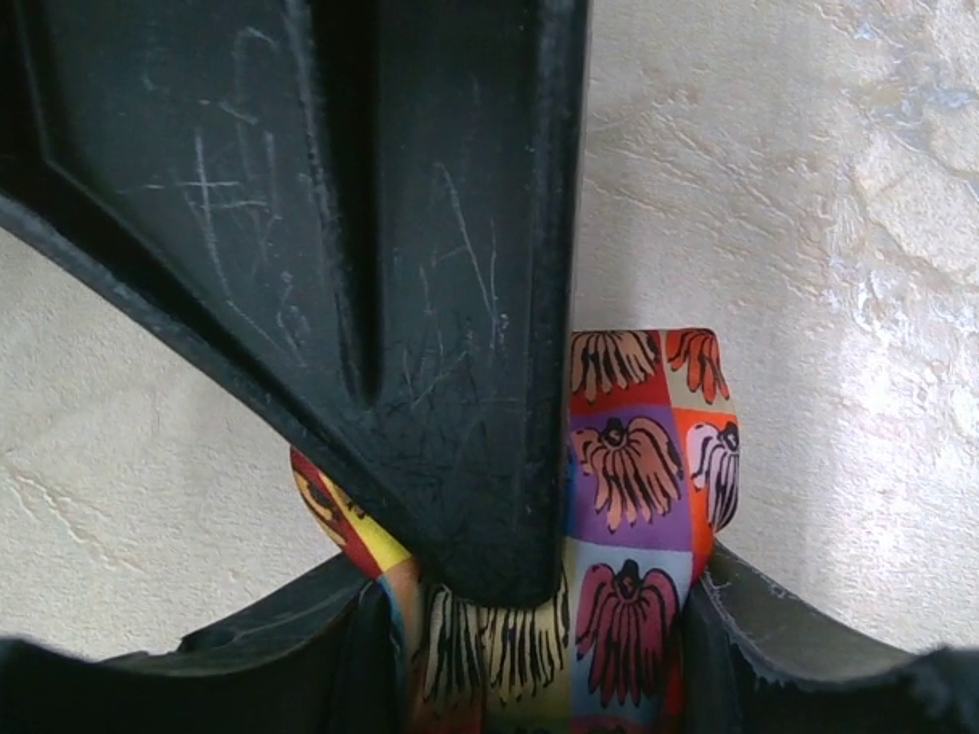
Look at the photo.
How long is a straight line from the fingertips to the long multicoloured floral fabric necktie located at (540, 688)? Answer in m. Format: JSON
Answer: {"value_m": 0.053}
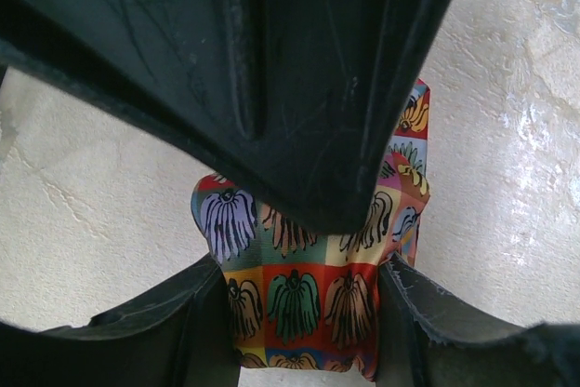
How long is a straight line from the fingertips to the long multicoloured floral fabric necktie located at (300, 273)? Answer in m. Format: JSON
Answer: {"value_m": 0.044}
